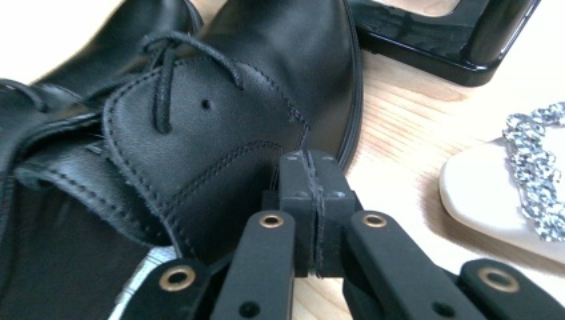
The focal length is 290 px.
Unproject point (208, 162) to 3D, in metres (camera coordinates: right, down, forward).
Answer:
(-0.020, 0.000, 0.082)

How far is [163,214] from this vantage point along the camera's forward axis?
86 millimetres

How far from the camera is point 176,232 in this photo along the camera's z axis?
7.5 cm

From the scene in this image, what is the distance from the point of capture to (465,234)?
137 millimetres

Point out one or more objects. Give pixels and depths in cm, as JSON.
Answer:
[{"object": "silver jewelled sandal", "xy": [507, 186], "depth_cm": 11.2}, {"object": "shoe", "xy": [200, 134], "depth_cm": 8.2}]

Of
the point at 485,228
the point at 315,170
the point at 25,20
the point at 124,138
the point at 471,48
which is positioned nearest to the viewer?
the point at 124,138

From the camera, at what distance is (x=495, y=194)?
0.371 ft

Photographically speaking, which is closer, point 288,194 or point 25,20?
point 288,194

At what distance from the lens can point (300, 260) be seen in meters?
0.083

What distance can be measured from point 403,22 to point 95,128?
7.15 inches

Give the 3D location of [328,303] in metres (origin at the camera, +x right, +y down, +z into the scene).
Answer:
(0.023, 0.069, 0.139)

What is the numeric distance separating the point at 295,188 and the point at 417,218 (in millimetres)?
91

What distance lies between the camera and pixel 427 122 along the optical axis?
16.3 cm

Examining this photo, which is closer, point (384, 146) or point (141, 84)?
point (141, 84)

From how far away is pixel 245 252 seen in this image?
6.2 centimetres

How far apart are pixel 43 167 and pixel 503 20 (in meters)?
0.191

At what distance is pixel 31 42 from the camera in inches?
11.56

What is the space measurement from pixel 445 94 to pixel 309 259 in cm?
13.8
